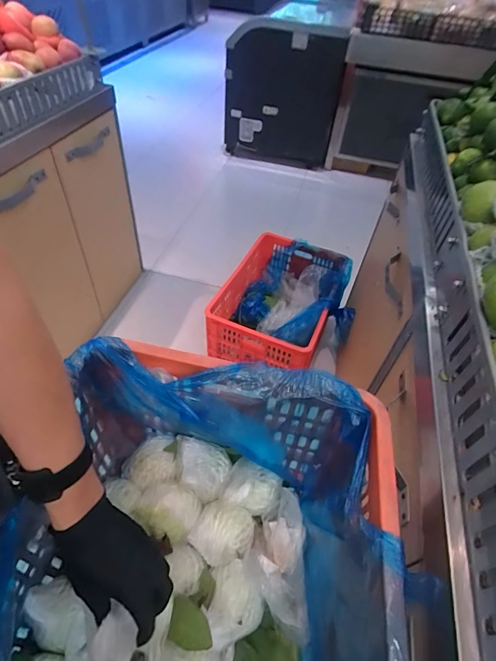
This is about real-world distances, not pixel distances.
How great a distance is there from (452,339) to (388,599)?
0.35m

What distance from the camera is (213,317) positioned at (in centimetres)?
130.9

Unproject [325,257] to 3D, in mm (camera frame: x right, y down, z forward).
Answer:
(331, -312, 1590)

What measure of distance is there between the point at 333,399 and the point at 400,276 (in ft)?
1.78

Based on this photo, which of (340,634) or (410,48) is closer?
(340,634)

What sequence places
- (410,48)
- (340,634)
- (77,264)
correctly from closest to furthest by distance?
(340,634) < (77,264) < (410,48)

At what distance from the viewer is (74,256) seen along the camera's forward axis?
4.152ft

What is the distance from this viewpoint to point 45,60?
41.12 inches

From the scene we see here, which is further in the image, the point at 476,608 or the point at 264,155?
the point at 264,155

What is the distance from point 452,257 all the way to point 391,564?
48.3cm

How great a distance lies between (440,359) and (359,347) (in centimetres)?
84.3

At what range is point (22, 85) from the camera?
3.189 feet

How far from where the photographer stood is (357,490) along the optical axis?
43.7 centimetres

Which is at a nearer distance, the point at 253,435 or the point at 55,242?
the point at 253,435

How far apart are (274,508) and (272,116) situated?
2597 millimetres

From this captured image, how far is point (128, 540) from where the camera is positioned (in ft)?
1.34

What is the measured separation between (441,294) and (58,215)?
110.9 cm

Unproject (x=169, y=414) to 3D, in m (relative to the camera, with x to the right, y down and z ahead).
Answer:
(-0.120, 0.128, 0.568)

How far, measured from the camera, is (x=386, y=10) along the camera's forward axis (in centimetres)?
135.5

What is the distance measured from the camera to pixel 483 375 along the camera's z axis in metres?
0.43

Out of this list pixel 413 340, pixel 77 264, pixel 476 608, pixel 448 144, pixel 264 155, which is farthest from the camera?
pixel 264 155

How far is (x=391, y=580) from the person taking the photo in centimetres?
34.6

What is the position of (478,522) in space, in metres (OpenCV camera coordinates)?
(0.234, 0.196, 0.380)
